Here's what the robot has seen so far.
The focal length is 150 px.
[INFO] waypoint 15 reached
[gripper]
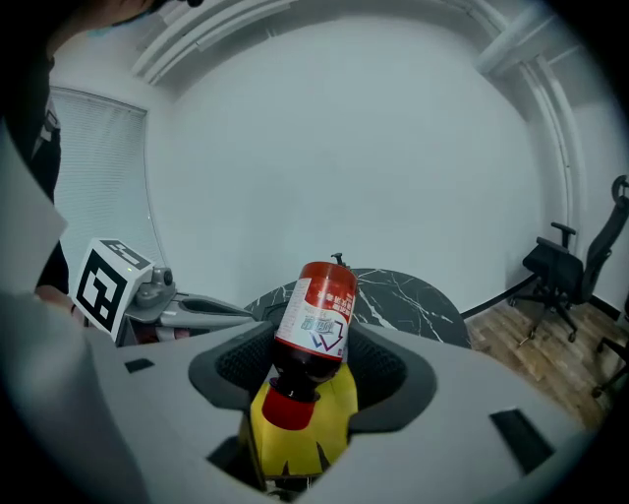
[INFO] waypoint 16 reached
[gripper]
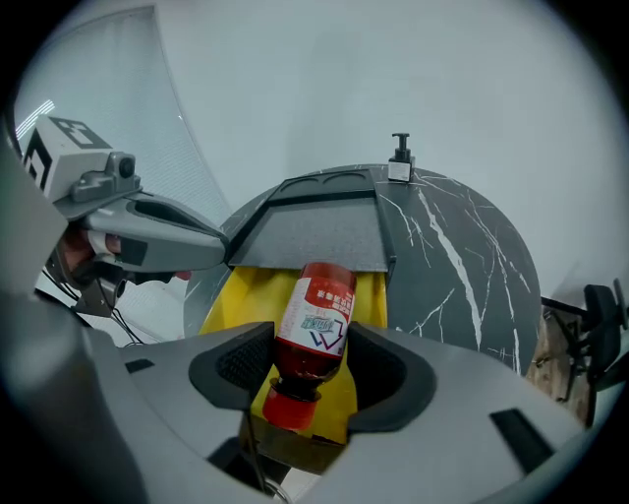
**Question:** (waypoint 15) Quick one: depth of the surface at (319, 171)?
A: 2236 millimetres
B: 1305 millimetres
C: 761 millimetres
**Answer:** C

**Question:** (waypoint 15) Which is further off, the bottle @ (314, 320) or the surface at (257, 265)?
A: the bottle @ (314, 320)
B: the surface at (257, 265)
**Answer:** B

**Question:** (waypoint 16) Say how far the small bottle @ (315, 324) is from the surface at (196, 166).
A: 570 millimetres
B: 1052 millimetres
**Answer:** B

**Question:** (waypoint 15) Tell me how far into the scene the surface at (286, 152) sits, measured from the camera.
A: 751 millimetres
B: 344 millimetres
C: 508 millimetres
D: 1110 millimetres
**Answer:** A

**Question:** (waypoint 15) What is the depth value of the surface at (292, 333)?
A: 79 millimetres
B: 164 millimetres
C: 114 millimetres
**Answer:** A

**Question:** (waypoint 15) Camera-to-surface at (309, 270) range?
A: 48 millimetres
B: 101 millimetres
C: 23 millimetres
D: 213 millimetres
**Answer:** B

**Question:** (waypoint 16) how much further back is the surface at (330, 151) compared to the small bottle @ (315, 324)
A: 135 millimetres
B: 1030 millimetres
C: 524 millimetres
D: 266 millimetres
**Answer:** C

